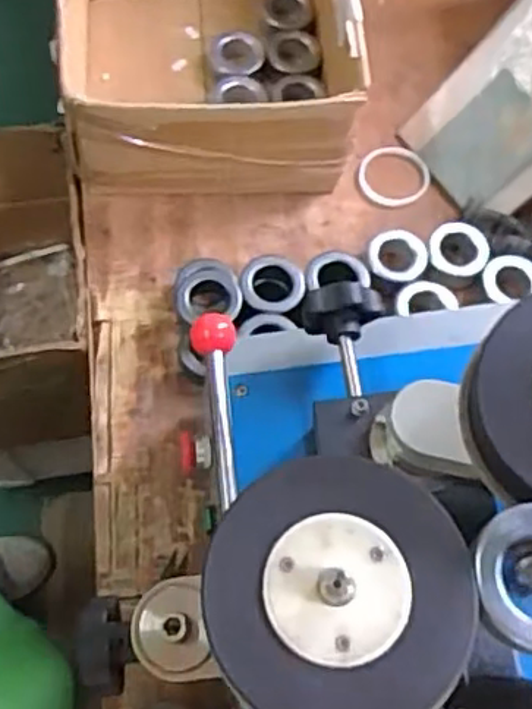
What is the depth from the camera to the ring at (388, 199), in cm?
101.0
